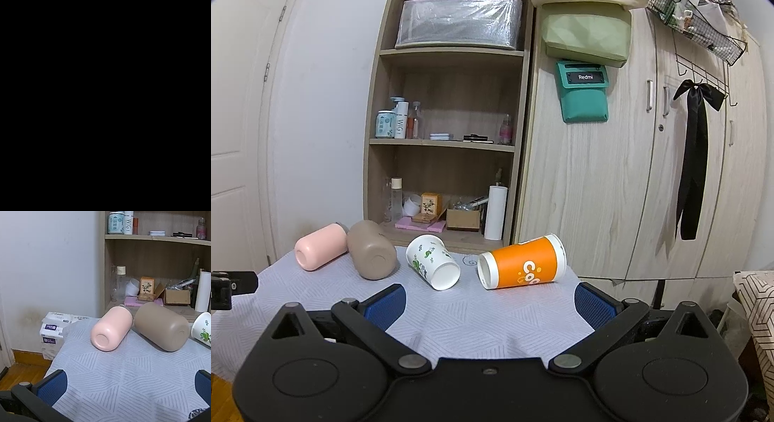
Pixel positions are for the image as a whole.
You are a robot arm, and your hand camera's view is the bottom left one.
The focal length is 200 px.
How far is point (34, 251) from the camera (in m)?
1.079
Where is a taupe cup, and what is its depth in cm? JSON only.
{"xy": [160, 326], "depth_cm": 37.5}
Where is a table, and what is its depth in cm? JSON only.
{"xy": [126, 373], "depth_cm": 32.3}
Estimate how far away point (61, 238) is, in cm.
104.4
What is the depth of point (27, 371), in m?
1.362
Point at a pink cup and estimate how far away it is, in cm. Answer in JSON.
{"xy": [110, 329], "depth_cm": 36.3}
